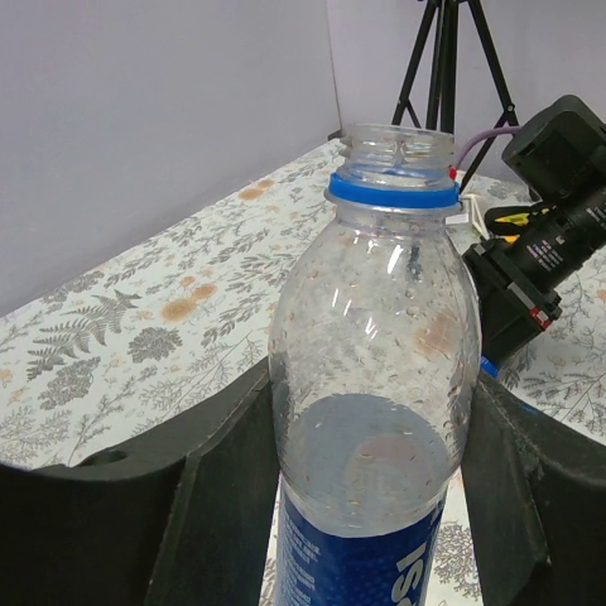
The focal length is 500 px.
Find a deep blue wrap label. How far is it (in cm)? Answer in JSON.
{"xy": [323, 568], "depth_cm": 12.8}
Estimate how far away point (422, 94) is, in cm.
83.7
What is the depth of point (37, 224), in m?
0.623
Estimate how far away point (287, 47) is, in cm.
83.9
